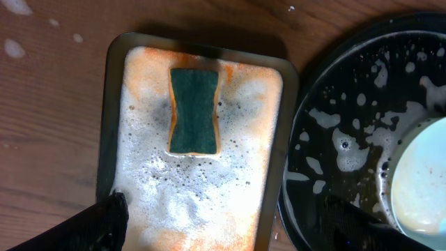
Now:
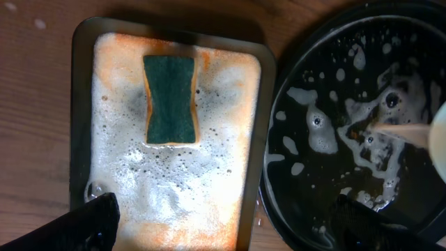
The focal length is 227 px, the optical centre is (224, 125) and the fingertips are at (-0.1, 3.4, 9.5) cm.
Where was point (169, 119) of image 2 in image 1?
[192, 130]
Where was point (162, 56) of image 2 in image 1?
[188, 70]
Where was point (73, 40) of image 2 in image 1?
[108, 53]
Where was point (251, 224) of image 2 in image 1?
[269, 238]
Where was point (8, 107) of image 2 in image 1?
[45, 114]
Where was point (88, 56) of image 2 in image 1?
[120, 68]
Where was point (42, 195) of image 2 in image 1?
[69, 198]
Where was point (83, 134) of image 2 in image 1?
[110, 142]
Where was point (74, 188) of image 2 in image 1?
[99, 193]
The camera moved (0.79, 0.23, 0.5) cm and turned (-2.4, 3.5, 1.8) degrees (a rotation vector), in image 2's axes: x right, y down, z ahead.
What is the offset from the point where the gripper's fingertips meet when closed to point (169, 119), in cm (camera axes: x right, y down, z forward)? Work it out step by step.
In image 1: (192, 130)
Lens distortion: small
Without the rotation = (192, 130) rotated by (2.4, -3.5, -1.8) degrees = (178, 122)
Shift in x = 178 - 169 = 9 px, too small to triangulate
Estimated depth ~ 22.5 cm
Right of the camera = (x - centre x) * depth / focal length = (169 - 224) * 22.5 / 227 = -5.5 cm
Down from the camera = (y - centre y) * depth / focal length = (119 - 125) * 22.5 / 227 = -0.6 cm
From the fingertips = (right, down, depth) - fingertips = (-5.5, -0.6, 22.5) - (-0.1, 3.4, 9.5) = (-5.4, -4.0, 13.0) cm
Is that point where the fingertips would close? no
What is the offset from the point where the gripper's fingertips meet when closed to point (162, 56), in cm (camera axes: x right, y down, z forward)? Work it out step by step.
In image 1: (188, 70)
Lens distortion: small
Without the rotation = (188, 70) rotated by (2.4, -3.5, -1.8) degrees = (171, 61)
Shift in x = 171 - 162 = 9 px, too small to triangulate
Estimated depth ~ 21.3 cm
Right of the camera = (x - centre x) * depth / focal length = (162 - 224) * 21.3 / 227 = -5.8 cm
Down from the camera = (y - centre y) * depth / focal length = (56 - 125) * 21.3 / 227 = -6.5 cm
From the fingertips = (right, down, depth) - fingertips = (-5.8, -6.5, 21.3) - (-0.1, 3.4, 9.5) = (-5.7, -9.9, 11.8) cm
Is that point where the fingertips would close? no
